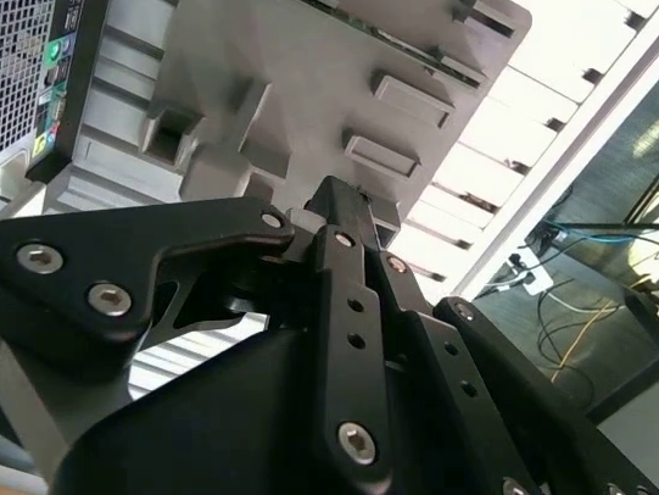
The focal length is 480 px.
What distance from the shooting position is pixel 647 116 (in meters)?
1.192

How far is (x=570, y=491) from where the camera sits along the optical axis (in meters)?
0.090

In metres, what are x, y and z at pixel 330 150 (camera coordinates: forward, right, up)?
(0.363, 0.001, 0.073)

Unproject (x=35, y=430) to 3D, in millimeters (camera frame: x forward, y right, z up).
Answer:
(67, -42, -26)

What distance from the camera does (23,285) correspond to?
0.067m

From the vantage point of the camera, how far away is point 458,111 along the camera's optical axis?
0.345 metres

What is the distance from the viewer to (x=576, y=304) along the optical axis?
149.0cm

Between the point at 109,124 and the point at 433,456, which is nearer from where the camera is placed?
the point at 433,456

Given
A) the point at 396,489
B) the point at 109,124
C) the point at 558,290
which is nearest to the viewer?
the point at 396,489

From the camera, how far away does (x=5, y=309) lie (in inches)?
2.66

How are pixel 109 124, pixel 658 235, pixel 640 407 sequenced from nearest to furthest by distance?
1. pixel 109 124
2. pixel 658 235
3. pixel 640 407

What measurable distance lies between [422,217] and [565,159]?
0.118m

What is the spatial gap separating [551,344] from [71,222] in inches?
67.64

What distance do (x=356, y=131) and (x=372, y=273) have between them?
0.243 meters

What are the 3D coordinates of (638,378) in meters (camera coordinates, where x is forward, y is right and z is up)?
(1.650, 1.024, -0.433)

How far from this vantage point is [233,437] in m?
0.067

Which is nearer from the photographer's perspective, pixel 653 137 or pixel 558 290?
pixel 653 137

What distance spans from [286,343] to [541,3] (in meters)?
0.322

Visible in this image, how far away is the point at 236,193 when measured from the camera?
0.231 m

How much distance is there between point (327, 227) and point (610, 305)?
1616 mm

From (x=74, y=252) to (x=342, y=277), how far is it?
0.173 ft

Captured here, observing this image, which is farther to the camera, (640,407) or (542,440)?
(640,407)

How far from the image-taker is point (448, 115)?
1.105 ft
